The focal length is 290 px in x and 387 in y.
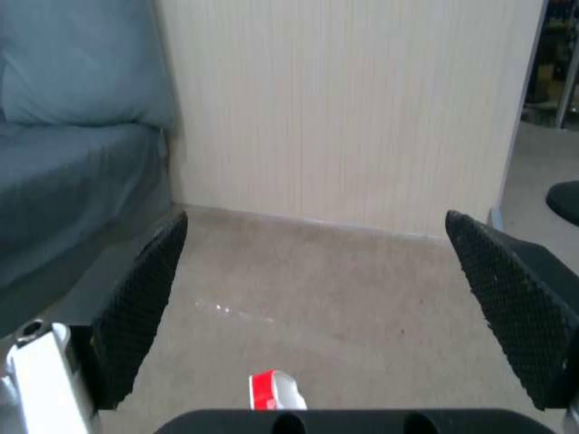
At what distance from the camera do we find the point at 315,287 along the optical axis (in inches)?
34.25

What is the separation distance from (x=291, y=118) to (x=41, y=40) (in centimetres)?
89.6

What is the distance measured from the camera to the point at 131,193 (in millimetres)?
1014

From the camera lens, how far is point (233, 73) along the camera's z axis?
1.035m

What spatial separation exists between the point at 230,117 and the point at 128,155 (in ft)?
1.197

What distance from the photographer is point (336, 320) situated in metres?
0.766

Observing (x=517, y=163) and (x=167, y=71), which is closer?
(x=167, y=71)

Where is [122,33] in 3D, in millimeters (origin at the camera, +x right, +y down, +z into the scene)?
(-565, -464, 982)

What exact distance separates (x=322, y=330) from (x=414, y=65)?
62.7cm

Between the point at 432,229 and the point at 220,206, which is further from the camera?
the point at 220,206

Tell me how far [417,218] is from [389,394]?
55.3cm

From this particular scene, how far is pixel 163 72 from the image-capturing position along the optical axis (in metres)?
1.074

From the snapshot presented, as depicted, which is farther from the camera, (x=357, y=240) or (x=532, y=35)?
(x=357, y=240)

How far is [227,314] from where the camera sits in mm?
797

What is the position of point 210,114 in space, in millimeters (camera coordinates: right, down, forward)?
(-302, -292, 1119)

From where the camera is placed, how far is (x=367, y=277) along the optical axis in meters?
0.896

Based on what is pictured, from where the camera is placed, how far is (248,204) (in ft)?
3.988

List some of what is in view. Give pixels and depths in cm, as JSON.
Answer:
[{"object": "carton", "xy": [274, 390], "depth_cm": 58.4}]
